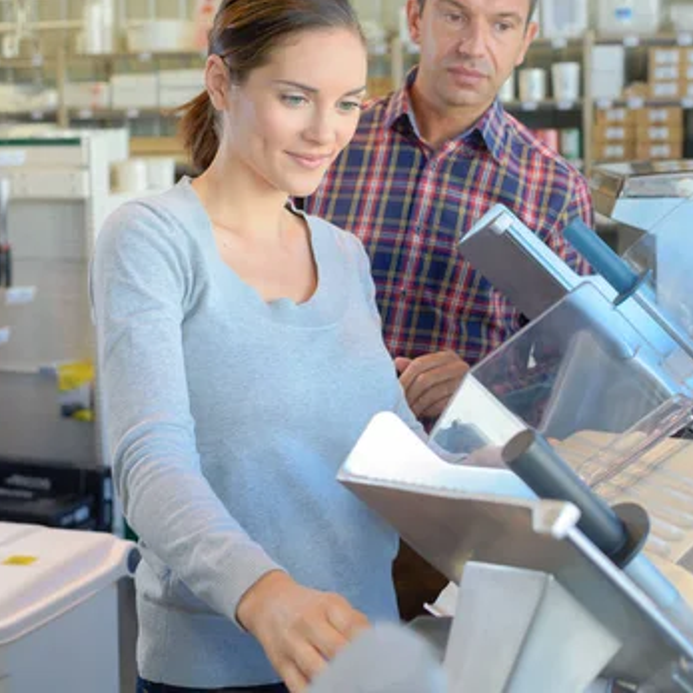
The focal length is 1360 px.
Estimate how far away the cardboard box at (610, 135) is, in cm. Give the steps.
Opposite edges: (592, 133), (633, 133)
Real size ≈ 22.6 cm
Size in the image = 633 − 592 = 41 px
Distance from the camera = focal length × real size / size in the image = 1360 × 22.6 / 41 = 749.7 cm
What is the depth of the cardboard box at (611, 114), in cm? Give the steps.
Opposite edges: (594, 116), (629, 114)
Real size ≈ 19.4 cm
Size in the image = √((629 − 594)² + (116 − 114)²) = 35 px
Distance from the camera = focal length × real size / size in the image = 1360 × 19.4 / 35 = 753.8 cm
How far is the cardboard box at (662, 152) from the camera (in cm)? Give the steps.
Opposite edges: (634, 151), (682, 151)
Real size ≈ 26.2 cm
Size in the image = 682 − 634 = 48 px
Distance from the camera = focal length × real size / size in the image = 1360 × 26.2 / 48 = 742.3 cm
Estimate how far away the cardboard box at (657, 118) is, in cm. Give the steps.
Opposite edges: (633, 118), (683, 118)
Real size ≈ 27.1 cm
Size in the image = 683 − 633 = 50 px
Distance from the camera = focal length × real size / size in the image = 1360 × 27.1 / 50 = 737.1 cm
